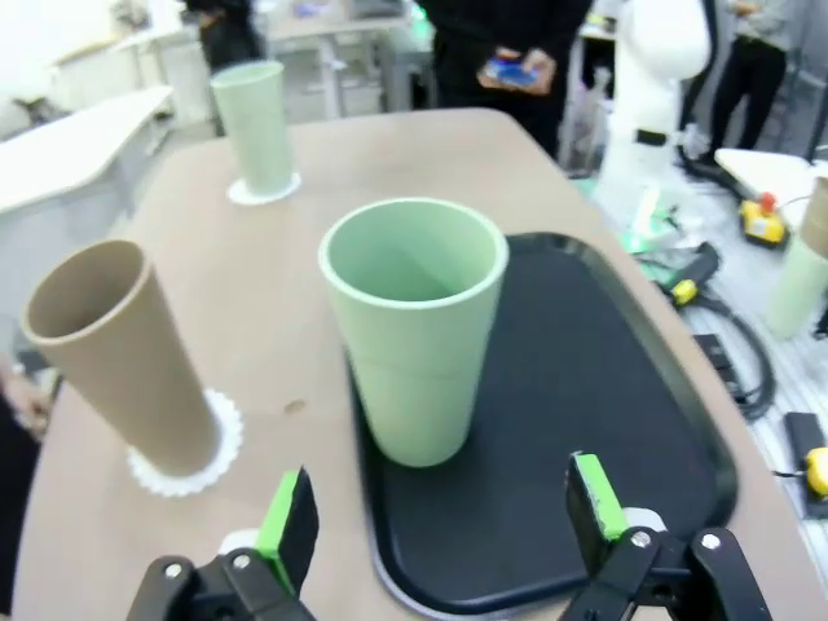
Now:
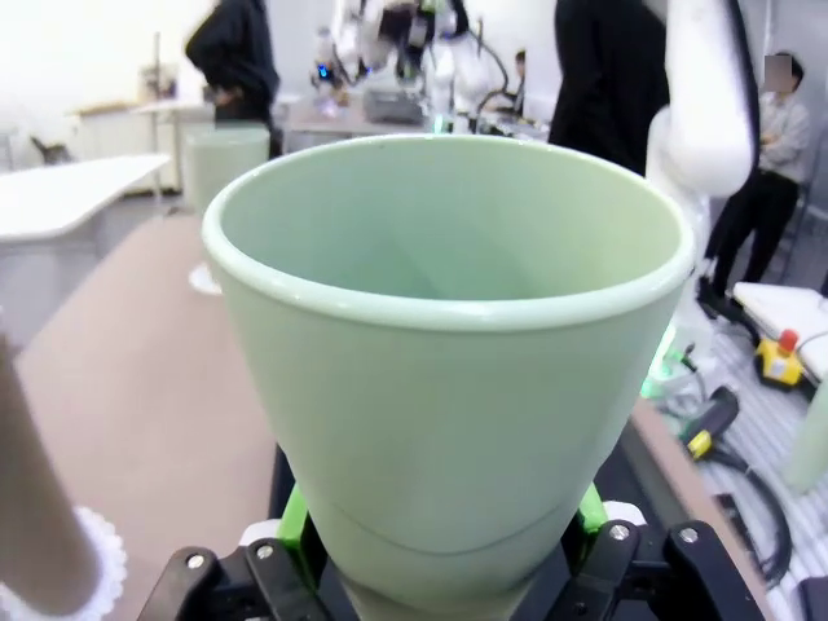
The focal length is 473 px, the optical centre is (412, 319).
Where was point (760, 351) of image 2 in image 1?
[741, 211]
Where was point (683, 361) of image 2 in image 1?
[668, 220]
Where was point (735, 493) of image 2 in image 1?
[720, 334]
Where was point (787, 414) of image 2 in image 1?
[771, 268]
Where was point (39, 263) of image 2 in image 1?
[67, 212]
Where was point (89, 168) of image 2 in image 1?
[94, 115]
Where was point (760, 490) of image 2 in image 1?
[744, 333]
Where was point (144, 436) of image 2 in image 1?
[231, 324]
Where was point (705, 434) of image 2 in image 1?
[690, 282]
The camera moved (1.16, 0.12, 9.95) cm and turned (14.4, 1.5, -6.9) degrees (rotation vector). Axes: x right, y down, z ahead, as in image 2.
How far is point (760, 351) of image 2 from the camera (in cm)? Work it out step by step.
Match in image 1: (741, 211)
Lens distortion: too large to triangulate
Depth ≈ 70.1 cm
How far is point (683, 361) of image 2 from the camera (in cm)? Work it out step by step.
Match in image 1: (668, 220)
Lens distortion: too large to triangulate
Depth ≈ 62.5 cm
